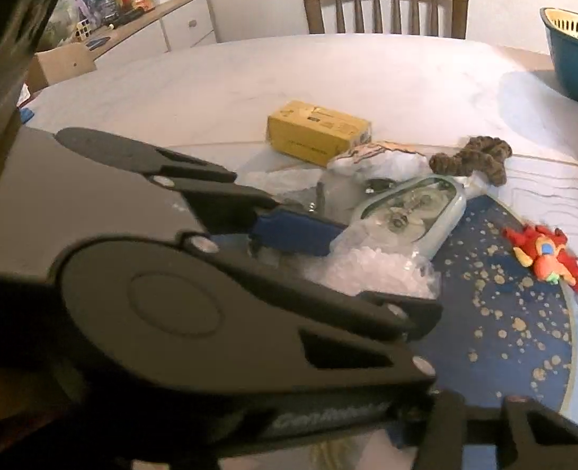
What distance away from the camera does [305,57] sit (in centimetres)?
45.4

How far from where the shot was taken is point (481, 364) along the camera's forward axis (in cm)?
15.6

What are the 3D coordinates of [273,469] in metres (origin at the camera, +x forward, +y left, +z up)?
(0.143, 0.008, -0.097)

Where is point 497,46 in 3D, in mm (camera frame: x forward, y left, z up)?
(439, -274, 267)

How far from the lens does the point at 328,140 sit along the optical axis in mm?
257

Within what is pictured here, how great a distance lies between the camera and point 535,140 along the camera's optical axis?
27.4cm

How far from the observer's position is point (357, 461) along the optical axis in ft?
0.456

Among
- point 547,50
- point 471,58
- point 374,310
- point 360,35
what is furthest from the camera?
point 547,50

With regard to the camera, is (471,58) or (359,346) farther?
(471,58)

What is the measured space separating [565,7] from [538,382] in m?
1.232

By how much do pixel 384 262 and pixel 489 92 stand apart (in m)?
0.280

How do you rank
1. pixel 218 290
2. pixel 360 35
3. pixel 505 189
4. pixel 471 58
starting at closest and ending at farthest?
pixel 218 290 → pixel 505 189 → pixel 471 58 → pixel 360 35

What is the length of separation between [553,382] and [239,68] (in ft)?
1.527

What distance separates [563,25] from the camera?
0.350 metres

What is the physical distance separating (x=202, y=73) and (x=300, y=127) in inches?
11.03

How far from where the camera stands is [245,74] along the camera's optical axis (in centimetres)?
44.4

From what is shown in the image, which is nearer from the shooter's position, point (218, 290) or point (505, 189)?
point (218, 290)

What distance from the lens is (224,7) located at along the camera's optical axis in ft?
3.621

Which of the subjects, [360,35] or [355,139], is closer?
[355,139]

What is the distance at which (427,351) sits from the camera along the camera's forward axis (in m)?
0.167

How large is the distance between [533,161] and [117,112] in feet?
1.483

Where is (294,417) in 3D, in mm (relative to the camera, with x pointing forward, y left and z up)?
(66, -1, -33)
